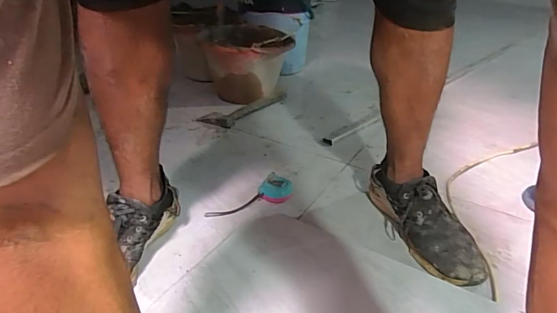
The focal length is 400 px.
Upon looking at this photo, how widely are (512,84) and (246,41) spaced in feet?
3.40

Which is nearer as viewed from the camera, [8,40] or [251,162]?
[8,40]

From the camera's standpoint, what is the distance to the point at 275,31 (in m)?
1.40

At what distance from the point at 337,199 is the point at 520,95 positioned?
3.477 ft

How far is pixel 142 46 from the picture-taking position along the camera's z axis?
1.752ft

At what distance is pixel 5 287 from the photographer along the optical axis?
21.9 centimetres

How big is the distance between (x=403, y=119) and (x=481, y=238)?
0.29m

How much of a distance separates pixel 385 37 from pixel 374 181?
30.8 centimetres

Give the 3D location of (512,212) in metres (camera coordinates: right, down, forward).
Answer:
(0.496, 0.119, 0.850)

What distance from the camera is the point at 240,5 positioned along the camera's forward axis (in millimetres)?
1575

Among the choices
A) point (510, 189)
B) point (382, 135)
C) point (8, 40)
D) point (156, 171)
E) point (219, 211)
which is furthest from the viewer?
point (382, 135)

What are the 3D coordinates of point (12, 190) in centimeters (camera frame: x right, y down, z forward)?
(-14.1, 1.8, 21.1)

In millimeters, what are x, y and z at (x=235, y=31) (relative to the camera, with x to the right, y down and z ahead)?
(-150, -435, 1388)

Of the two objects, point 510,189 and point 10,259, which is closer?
point 10,259

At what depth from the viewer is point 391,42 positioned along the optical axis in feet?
1.99

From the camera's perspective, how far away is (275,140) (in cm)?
107.6

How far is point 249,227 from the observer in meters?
0.74

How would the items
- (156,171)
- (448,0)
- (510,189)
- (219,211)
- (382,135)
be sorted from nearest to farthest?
1. (448,0)
2. (156,171)
3. (219,211)
4. (510,189)
5. (382,135)

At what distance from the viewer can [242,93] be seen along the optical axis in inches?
49.79

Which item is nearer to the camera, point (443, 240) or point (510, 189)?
point (443, 240)

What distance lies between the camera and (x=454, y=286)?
2.024ft

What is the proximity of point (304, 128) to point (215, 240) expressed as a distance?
21.37 inches
